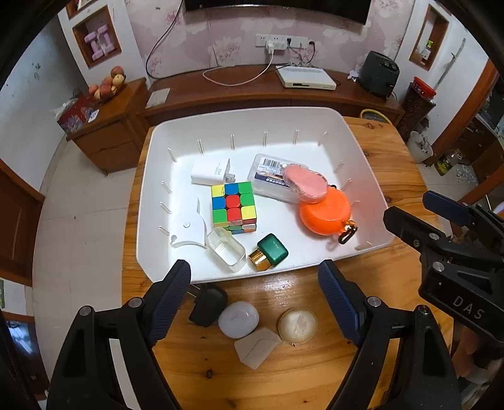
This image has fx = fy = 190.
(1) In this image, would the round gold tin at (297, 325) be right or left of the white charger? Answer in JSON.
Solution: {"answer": "right"}
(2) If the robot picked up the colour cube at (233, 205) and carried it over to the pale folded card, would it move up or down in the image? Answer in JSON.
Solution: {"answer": "down"}
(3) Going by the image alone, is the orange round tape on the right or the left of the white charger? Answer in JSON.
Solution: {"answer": "right"}
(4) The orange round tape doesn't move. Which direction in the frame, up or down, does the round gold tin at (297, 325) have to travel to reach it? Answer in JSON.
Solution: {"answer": "up"}
